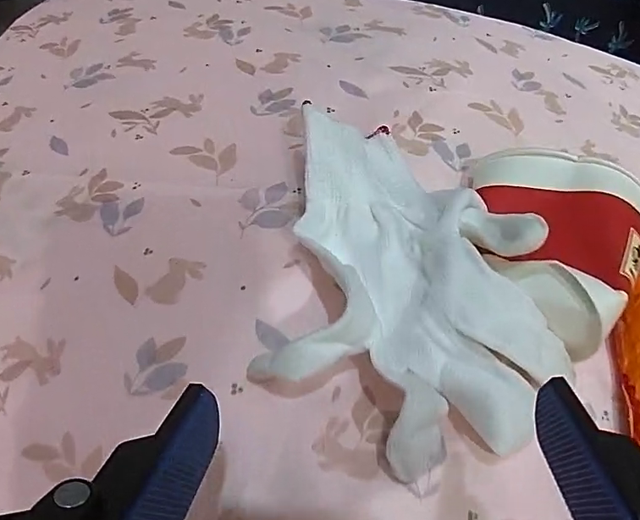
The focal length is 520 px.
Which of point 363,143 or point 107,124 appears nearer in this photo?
point 363,143

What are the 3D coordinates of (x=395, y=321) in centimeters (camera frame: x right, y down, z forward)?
(2.6, 2.1, 17.6)

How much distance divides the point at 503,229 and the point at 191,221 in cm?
12.9

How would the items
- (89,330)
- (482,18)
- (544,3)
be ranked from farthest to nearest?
(544,3), (482,18), (89,330)

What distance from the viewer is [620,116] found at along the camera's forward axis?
297 mm

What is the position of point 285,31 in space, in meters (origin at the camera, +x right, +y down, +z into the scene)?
(-0.024, -0.146, 0.313)

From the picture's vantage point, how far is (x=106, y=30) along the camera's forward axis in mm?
313

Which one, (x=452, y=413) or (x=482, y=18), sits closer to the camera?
(x=452, y=413)

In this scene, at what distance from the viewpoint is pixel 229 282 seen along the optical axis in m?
0.204

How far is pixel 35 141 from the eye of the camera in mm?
249

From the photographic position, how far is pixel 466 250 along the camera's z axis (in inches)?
6.92

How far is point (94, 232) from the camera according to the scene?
0.707ft

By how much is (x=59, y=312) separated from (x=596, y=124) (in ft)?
1.030

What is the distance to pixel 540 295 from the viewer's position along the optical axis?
0.163 m

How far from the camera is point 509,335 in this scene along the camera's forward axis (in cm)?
16.6

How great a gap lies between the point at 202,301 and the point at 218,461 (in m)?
0.063

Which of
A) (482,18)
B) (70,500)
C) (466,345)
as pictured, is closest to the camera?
(70,500)

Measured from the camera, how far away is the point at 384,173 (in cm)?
22.0

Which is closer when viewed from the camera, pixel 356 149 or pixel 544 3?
pixel 356 149

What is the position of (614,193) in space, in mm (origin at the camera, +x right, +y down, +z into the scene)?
(121, -27, 189)

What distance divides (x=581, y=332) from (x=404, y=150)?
0.130m

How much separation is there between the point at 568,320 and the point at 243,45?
0.248 m

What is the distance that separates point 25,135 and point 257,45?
150 millimetres
